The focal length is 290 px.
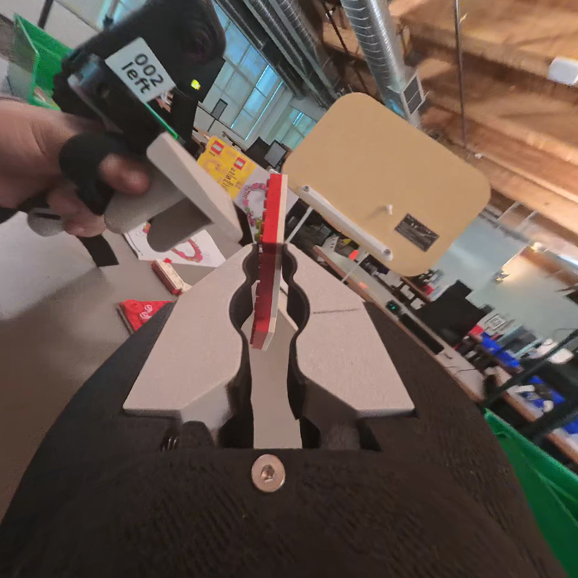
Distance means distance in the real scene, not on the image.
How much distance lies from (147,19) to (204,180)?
0.127m

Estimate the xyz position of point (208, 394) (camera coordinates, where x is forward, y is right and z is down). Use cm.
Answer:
(6.8, -1.9, 2.4)

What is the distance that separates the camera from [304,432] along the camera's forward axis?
0.915 feet

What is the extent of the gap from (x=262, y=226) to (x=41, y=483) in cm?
11.8

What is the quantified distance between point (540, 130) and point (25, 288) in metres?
5.138

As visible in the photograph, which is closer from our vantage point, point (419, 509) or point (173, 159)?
point (419, 509)

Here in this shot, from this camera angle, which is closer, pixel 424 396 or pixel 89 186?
pixel 424 396

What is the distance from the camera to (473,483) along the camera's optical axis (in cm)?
5.7

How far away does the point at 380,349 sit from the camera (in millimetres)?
81

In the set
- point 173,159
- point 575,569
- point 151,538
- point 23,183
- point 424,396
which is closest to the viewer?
point 151,538

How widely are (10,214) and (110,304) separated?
94mm

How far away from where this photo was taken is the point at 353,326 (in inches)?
3.48

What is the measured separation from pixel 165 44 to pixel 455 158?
0.533m

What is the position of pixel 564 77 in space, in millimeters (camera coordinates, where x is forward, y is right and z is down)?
(2656, 2461, -1913)

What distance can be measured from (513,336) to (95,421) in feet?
12.451

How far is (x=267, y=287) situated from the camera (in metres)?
0.142

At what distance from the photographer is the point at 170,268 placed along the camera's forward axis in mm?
326

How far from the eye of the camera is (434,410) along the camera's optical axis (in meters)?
0.068

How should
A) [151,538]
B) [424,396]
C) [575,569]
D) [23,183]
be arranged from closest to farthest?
1. [151,538]
2. [424,396]
3. [23,183]
4. [575,569]

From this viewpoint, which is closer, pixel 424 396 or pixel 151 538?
pixel 151 538

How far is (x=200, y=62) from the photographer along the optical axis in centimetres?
20.0

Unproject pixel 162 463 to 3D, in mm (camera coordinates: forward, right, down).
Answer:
(52, -23, 31)

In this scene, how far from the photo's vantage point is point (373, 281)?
88.22 inches
